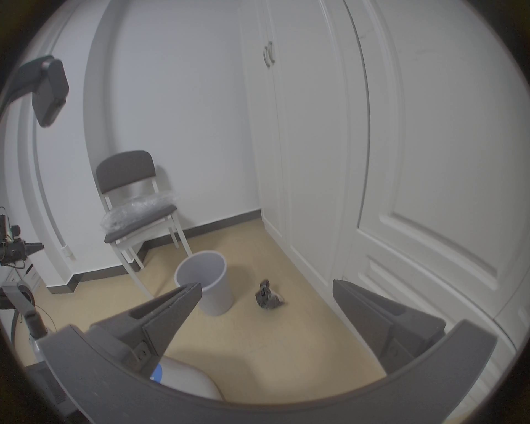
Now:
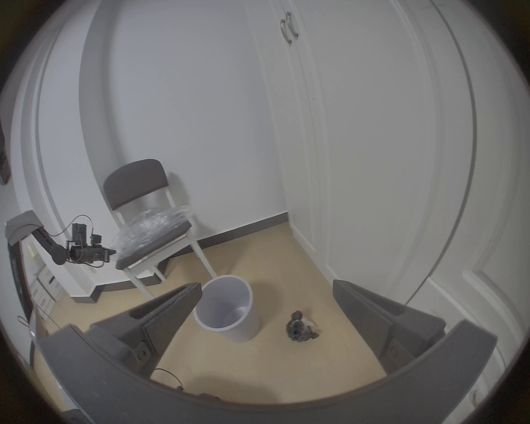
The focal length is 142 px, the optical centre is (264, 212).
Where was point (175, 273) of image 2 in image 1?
[153, 262]
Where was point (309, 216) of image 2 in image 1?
[277, 205]
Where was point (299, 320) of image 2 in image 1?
[266, 287]
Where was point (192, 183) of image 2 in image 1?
[177, 177]
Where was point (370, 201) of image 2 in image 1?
[314, 182]
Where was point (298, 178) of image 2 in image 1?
[269, 174]
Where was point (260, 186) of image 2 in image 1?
[237, 184]
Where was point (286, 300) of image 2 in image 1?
[257, 279]
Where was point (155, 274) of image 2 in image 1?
[135, 261]
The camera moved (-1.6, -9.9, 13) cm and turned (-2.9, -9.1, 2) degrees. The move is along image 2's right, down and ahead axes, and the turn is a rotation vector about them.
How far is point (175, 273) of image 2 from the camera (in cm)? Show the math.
Same point in image 1: (153, 262)
Lens distortion: too large to triangulate
Depth by eye: about 92.1 cm
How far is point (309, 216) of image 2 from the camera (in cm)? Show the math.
Same point in image 1: (277, 205)
Lens distortion: small
Without the rotation = (277, 205) rotated by (2.9, 9.1, -2) degrees = (300, 197)
Parallax in y = 197 - 216 = -19 px
Pixels from centre = 197 - 212 = -15 px
Depth = (focal length * move down - pixels from centre * move ahead) / parallax = (142 * (-9.9) - (-15) * 13) / (-19) = (-1405.8 - (-195)) / (-19) = -1210.8 / (-19) = 63.7 cm
